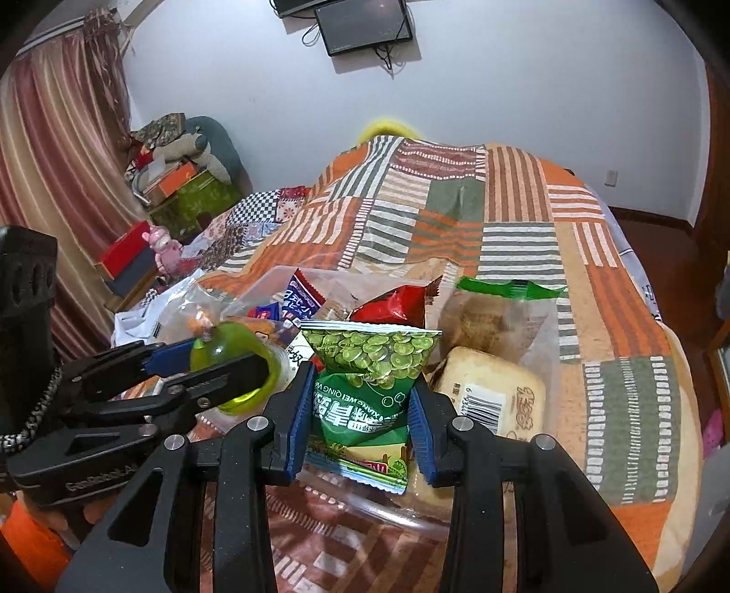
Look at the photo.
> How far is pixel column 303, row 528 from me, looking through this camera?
5.6 inches or so.
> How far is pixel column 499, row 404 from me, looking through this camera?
4.1 inches or so.
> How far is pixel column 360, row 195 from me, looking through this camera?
18.6 inches or so.
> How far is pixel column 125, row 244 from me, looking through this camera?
31.8 inches or so.
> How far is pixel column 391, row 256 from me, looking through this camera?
17.0 inches or so.
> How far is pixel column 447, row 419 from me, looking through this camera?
3.2 inches or so.
